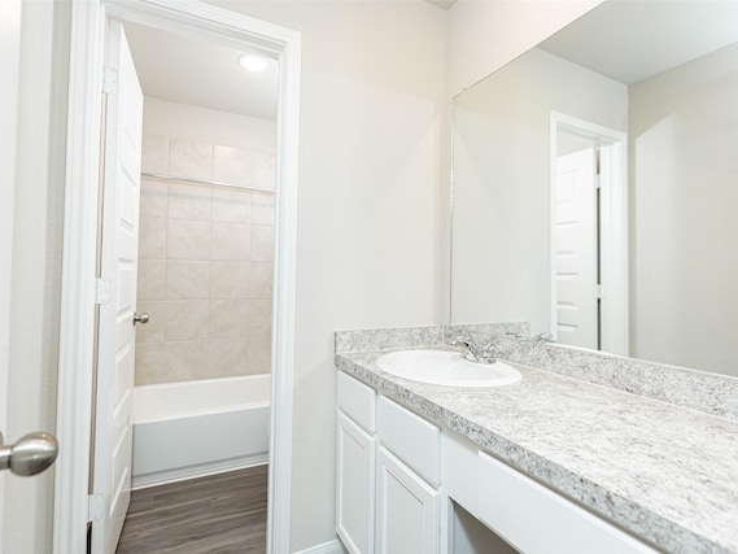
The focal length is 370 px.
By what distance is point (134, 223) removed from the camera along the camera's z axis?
1.70m

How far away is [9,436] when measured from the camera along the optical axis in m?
0.67

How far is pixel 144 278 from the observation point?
260 centimetres

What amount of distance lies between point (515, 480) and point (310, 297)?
38.8 inches

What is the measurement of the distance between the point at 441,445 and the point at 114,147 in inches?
59.4

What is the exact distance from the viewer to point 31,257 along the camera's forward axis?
82cm

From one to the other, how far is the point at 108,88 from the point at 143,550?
187cm

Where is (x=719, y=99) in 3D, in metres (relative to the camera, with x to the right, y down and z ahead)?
(0.86, -0.44, 0.96)

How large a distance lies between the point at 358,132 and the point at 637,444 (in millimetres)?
1407

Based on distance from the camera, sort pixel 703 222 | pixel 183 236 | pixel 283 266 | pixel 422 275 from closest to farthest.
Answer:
pixel 703 222 < pixel 283 266 < pixel 422 275 < pixel 183 236

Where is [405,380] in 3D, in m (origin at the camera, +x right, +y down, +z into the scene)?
(0.11, 0.33, 1.18)

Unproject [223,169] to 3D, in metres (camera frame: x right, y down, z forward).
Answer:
(-1.14, -0.84, 2.87)

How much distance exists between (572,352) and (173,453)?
2100mm

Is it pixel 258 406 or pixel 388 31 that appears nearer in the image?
pixel 388 31

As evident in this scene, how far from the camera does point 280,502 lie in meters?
1.45

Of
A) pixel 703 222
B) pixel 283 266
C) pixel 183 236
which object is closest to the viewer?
pixel 703 222

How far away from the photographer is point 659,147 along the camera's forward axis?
1068 mm

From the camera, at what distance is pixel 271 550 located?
4.73 feet

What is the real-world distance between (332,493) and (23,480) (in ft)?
3.62

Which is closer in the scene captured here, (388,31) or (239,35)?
(239,35)

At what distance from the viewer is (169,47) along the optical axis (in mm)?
2049

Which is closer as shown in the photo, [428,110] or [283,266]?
[283,266]

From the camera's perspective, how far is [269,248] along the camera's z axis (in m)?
3.09
